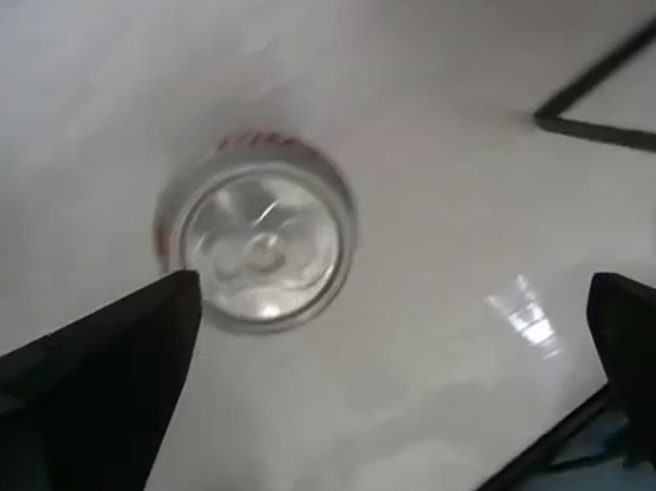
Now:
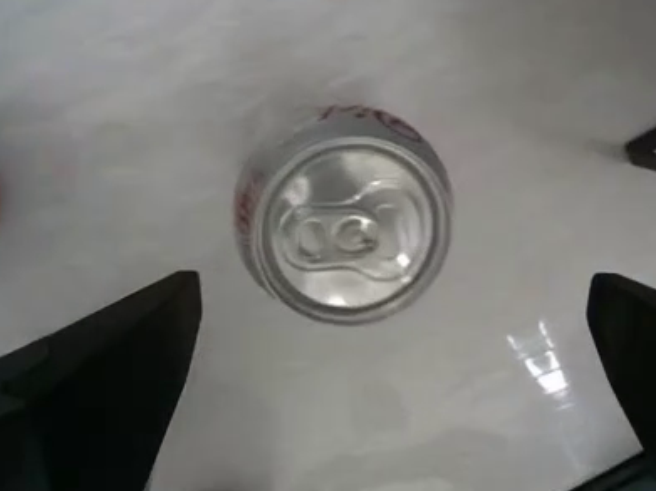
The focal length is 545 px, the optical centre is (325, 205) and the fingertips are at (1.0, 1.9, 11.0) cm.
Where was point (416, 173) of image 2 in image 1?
[312, 187]
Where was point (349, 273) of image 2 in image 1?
[269, 289]
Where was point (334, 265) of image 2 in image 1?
[252, 284]
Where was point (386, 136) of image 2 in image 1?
[278, 159]
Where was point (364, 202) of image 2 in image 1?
[266, 223]
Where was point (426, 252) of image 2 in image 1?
[336, 254]
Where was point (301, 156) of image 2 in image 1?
[201, 190]
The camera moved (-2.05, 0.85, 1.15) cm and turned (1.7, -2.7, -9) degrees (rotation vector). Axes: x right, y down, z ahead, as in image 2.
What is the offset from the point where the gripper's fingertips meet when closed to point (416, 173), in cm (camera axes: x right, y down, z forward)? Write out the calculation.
Match in image 1: (312, 187)
Lens distortion: small
Corrected for the turn = (312, 187) rotated by (-1.7, 2.7, 9) degrees = (339, 203)
Parallax in x = 339 − 416 = -77 px
Pixels from centre = 339 − 325 = 14 px
Depth = (focal length × move right − pixels from centre × move ahead) / parallax = (545 × (-2.05) − 14 × 1.15) / (-77) = (-1117.25 − 16.1) / (-77) = -1133.35 / (-77) = 14.7 cm
Right of the camera = (x − centre x) × depth / focal length = (416 − 325) × 14.7 / 545 = 2.5 cm
Down from the camera = (y − centre y) × depth / focal length = (173 − 205) × 14.7 / 545 = -0.9 cm
From the fingertips = (right, down, depth) − fingertips = (2.5, -0.9, 14.7) − (1.0, 1.9, 11.0) = (1.5, -2.8, 3.7) cm
Between the fingers? no
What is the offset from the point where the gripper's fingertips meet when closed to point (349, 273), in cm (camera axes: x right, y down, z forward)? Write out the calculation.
Match in image 1: (269, 289)
Lens distortion: small
Corrected for the turn = (269, 289) rotated by (-1.7, 2.7, 9) degrees = (281, 297)
Parallax in x = 281 − 349 = -68 px
Pixels from centre = 281 − 325 = -44 px
Depth = (focal length × move right − pixels from centre × move ahead) / parallax = (545 × (-2.05) − (-44) × 1.15) / (-68) = (-1117.25 − (-50.6)) / (-68) = -1066.65 / (-68) = 15.7 cm
Right of the camera = (x − centre x) × depth / focal length = (349 − 325) × 15.7 / 545 = 0.7 cm
Down from the camera = (y − centre y) × depth / focal length = (273 − 205) × 15.7 / 545 = 2.0 cm
From the fingertips = (right, down, depth) − fingertips = (0.7, 2.0, 15.7) − (1.0, 1.9, 11.0) = (-0.3, 0.1, 4.7) cm
Between the fingers? no
